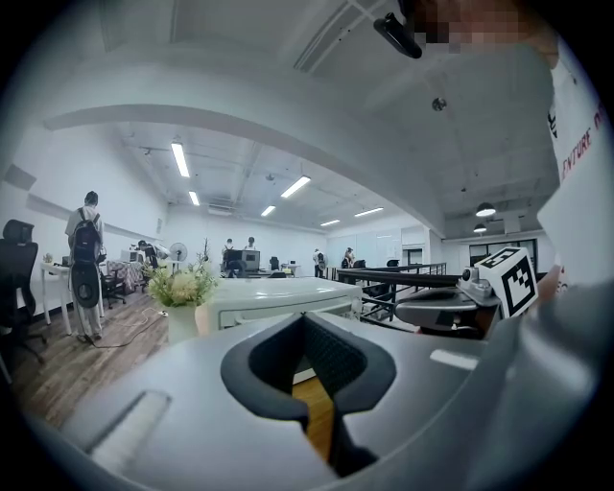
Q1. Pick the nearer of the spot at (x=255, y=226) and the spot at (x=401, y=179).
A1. spot at (x=401, y=179)

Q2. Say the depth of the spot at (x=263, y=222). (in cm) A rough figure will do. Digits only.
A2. 557

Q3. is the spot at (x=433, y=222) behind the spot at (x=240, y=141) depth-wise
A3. yes

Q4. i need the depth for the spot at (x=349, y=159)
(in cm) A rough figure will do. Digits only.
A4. 150

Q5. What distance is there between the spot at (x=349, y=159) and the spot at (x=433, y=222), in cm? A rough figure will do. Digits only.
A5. 379

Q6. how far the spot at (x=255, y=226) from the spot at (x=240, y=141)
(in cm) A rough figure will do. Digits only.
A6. 335

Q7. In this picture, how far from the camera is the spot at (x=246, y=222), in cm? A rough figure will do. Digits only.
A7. 531

